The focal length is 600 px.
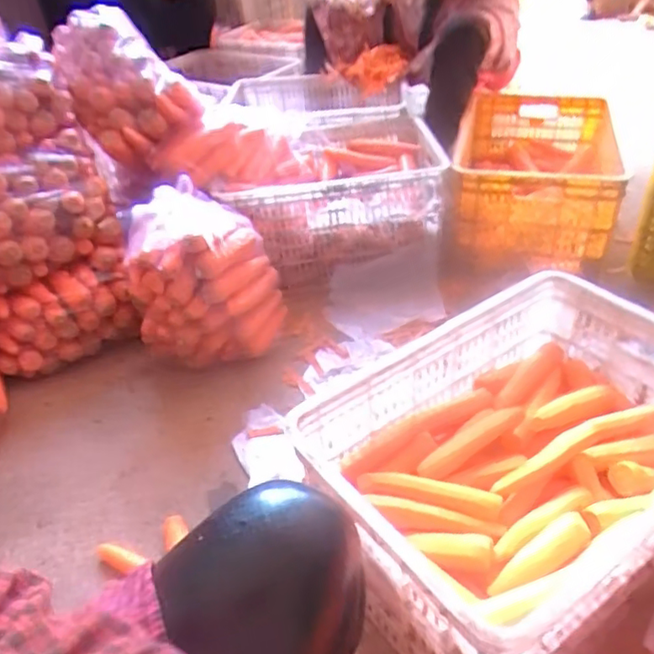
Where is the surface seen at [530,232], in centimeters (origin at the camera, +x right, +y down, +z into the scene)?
(45.5, -21.2, 133.8)

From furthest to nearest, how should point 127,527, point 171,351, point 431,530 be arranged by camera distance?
point 171,351 > point 127,527 > point 431,530

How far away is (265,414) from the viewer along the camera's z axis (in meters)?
1.092

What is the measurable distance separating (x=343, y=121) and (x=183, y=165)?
0.578 m

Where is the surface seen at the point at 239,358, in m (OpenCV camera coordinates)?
(-0.179, 0.065, 1.226)

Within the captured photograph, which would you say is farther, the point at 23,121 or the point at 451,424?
the point at 23,121

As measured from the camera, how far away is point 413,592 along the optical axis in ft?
2.078

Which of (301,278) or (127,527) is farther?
(301,278)

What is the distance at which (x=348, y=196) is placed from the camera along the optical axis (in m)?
1.353

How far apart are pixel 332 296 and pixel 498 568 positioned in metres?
0.893

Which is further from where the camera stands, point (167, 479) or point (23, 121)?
point (23, 121)

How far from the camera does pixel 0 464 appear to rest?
1056 mm

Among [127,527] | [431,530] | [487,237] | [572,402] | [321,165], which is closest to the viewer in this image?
[431,530]

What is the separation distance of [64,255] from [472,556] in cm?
91.5

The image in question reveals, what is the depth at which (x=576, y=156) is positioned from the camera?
171.1 centimetres

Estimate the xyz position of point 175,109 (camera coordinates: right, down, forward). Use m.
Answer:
(-0.323, -0.463, 1.272)

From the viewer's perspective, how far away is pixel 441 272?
1.462 m

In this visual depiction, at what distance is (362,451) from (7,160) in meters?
0.862

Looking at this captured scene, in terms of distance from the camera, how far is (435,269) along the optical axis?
4.825ft

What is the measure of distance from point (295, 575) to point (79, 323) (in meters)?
0.903

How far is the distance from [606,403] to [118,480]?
2.565 feet

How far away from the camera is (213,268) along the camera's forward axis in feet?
3.548

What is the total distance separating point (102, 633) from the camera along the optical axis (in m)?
0.306
